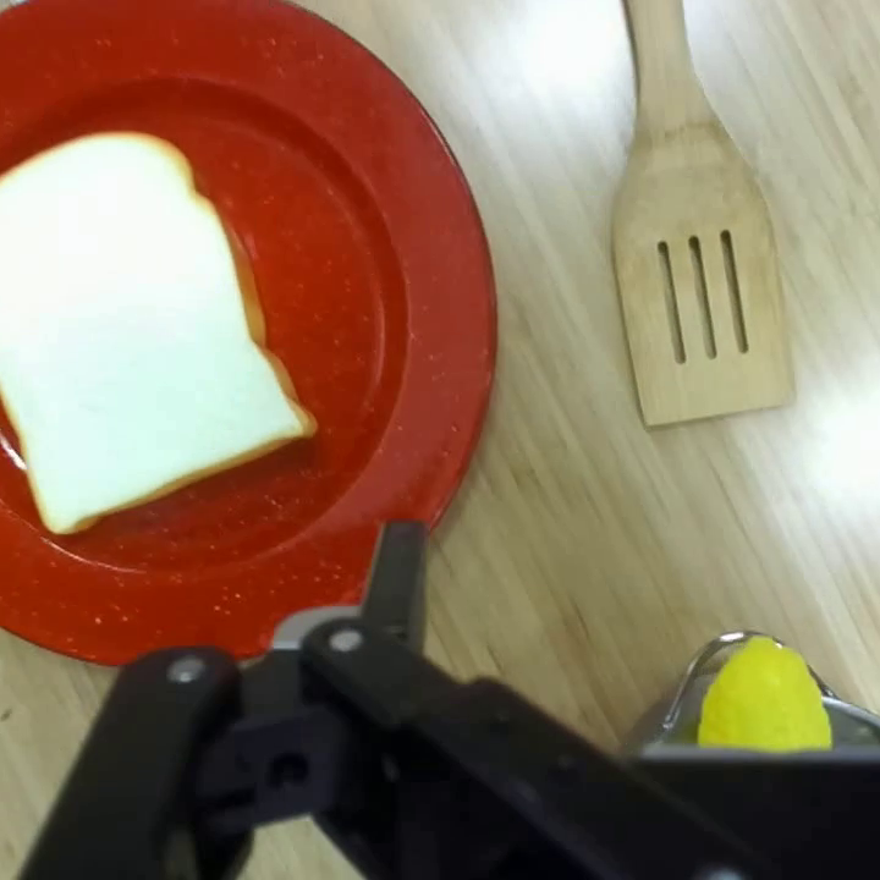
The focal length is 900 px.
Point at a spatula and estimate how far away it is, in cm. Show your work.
Location: (689, 221)
Edge pixels: (614, 217), (760, 193)
Size in pixels = √((760 − 614)² + (217 − 193)²) = 148 px
Real size ≈ 5.5 cm
Distance from the camera = focal length × real size ÷ size in pixels = 900 × 5.5 ÷ 148 = 33.4 cm
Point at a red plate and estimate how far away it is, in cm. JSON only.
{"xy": [223, 75], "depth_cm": 34.2}
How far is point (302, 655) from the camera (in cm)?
11.3
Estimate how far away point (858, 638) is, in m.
0.344
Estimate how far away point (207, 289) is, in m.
0.333
